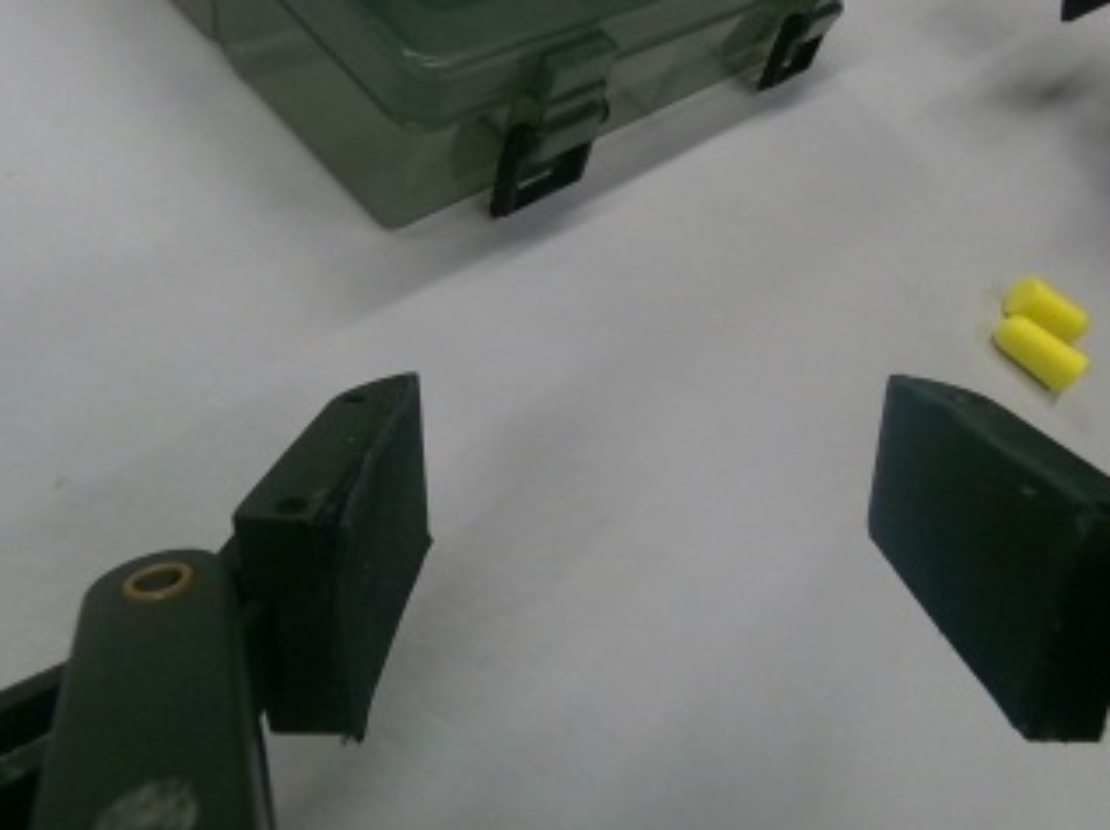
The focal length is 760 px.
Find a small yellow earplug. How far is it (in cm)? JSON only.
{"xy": [1052, 358], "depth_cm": 21.5}
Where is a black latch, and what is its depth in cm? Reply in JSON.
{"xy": [565, 110], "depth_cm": 16.1}
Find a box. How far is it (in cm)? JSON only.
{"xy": [453, 96], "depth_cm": 14.0}
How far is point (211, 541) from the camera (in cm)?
12.6
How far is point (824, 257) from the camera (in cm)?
21.8
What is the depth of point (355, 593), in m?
0.073
